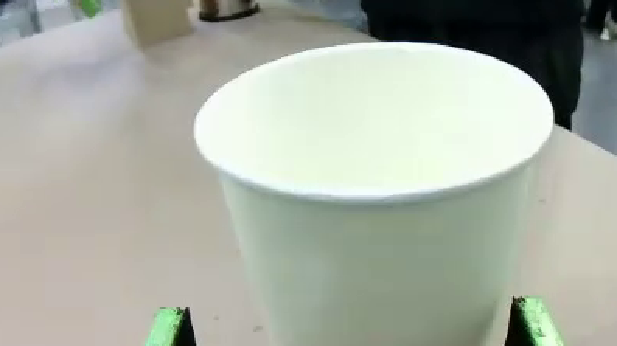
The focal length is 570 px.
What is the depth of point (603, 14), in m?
3.443
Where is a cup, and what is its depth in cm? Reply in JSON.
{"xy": [379, 269], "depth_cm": 11.5}
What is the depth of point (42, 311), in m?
0.315
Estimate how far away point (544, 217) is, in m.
0.357
